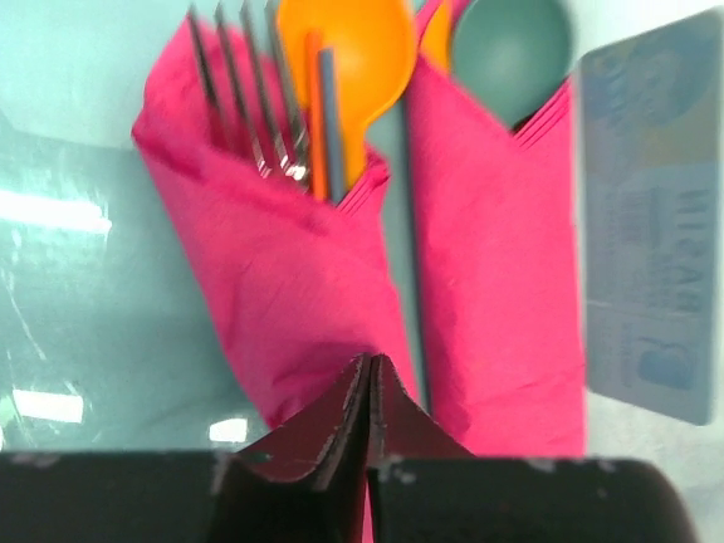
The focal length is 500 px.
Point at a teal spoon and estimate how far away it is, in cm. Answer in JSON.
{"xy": [512, 44], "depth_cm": 16.0}
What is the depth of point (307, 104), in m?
0.146
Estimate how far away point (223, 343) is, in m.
0.149
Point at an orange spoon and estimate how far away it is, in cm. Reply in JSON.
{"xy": [370, 34], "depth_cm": 14.6}
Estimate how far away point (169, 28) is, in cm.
14.1
